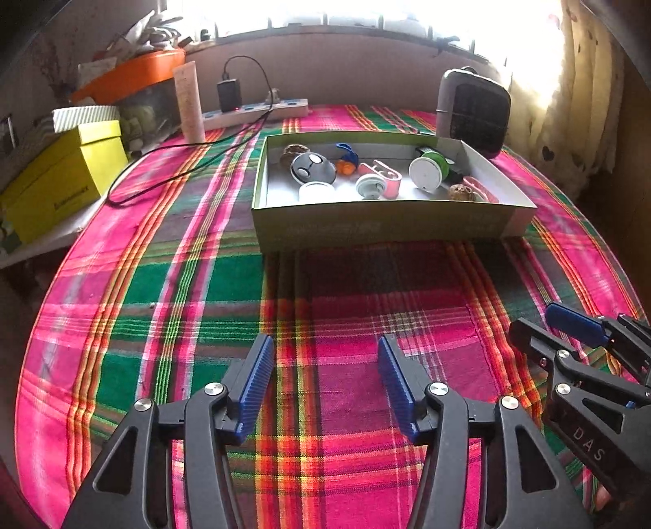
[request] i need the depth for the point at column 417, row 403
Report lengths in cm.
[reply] 6.6cm.
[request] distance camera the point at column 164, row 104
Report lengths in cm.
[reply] 40.1cm.
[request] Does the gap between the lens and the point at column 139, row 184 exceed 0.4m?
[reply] No.
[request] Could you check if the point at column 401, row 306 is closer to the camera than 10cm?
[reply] No.
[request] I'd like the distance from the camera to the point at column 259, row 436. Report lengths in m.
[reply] 0.096m.
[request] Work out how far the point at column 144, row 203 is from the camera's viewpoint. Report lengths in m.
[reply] 0.223m.
